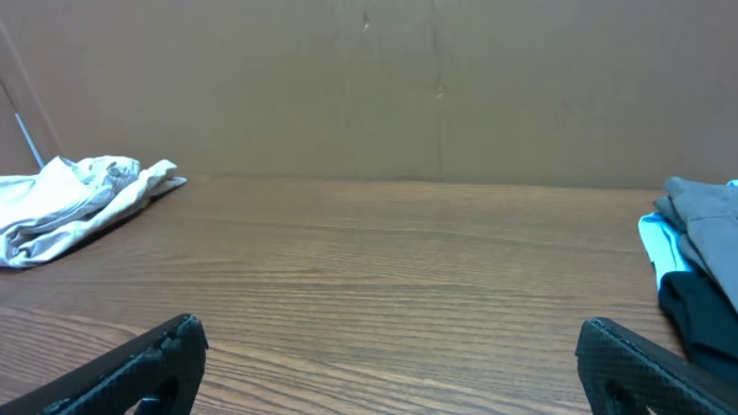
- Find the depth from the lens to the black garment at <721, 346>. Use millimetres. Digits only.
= 276
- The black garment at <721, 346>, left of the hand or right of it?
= right
